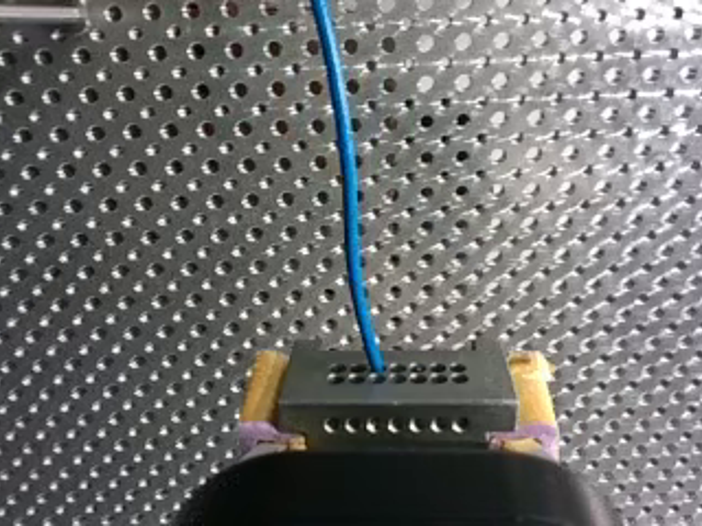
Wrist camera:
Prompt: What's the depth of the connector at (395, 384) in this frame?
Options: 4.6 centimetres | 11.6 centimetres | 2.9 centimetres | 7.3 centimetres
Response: 11.6 centimetres

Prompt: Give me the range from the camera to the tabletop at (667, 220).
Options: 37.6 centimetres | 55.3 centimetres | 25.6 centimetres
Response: 37.6 centimetres

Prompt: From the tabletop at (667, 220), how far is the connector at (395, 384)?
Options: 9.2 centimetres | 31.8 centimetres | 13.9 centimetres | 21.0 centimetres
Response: 31.8 centimetres

